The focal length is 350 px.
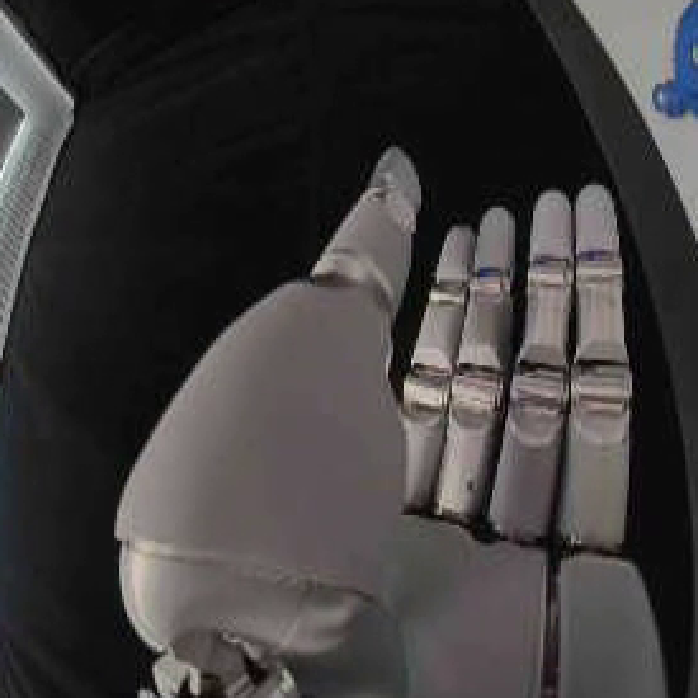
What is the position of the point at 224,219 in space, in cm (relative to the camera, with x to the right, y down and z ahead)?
(-31.8, -25.9, 82.8)

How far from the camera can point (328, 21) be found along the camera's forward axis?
90.1cm

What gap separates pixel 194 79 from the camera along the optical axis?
1.03 metres

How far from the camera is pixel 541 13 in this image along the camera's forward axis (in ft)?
0.94

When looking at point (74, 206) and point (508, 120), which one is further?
point (74, 206)

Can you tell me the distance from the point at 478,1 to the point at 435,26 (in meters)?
0.17

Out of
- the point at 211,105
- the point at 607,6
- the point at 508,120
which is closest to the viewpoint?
the point at 607,6

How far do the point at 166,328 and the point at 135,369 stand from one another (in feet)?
0.42

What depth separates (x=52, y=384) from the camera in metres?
0.92

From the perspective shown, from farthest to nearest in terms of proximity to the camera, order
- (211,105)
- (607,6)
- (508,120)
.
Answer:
(211,105) → (508,120) → (607,6)

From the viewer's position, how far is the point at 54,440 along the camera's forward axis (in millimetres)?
871

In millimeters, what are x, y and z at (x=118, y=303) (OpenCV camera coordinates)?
(-676, -96, 890)

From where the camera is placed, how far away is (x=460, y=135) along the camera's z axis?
69.2cm

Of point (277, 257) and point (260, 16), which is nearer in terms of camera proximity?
point (277, 257)

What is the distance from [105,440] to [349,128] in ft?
2.99

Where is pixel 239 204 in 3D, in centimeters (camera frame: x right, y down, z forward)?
(-27.8, -28.9, 82.6)

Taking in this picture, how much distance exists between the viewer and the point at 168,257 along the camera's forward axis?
33.91 inches

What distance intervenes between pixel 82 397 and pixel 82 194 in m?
0.71

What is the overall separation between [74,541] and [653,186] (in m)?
1.23

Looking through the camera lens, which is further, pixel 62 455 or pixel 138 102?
pixel 138 102

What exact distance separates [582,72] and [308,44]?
91.1cm

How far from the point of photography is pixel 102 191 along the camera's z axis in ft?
3.45

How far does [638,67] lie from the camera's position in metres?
0.16
